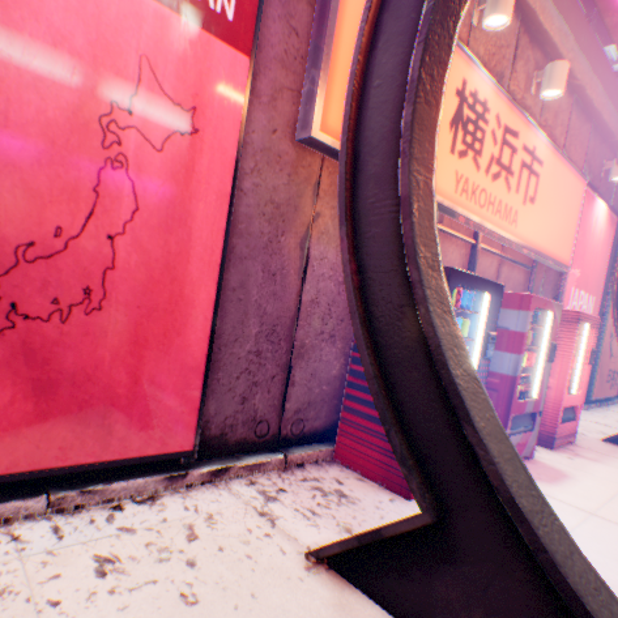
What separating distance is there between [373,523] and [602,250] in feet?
31.6

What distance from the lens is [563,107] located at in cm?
763

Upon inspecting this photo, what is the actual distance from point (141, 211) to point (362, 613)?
8.71ft

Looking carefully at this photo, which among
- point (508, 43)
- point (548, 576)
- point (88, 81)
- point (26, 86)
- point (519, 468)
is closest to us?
point (548, 576)

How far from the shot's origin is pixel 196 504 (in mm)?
2894

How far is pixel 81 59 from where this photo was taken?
2.32 m

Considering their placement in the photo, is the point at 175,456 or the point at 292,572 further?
the point at 175,456

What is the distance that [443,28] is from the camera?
2440mm

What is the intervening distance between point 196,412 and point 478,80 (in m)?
4.82

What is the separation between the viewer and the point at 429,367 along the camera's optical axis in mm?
2199

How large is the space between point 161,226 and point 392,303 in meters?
1.59

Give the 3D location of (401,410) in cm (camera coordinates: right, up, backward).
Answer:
(49, -55, -228)

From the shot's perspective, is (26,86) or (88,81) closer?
(26,86)

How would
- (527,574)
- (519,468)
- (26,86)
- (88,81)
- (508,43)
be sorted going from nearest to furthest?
1. (527,574)
2. (519,468)
3. (26,86)
4. (88,81)
5. (508,43)

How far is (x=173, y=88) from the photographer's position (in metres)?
2.71

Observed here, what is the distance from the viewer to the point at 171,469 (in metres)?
3.09

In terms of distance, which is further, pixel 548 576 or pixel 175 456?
pixel 175 456

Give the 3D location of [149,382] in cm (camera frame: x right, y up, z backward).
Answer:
(-112, -51, -281)

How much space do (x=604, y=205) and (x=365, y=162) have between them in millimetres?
9273

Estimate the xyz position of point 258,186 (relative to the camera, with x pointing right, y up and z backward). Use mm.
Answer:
(-434, 1006, -3453)

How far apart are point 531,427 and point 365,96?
4754mm

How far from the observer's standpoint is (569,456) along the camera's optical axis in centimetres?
612

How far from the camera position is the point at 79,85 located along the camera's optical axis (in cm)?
232
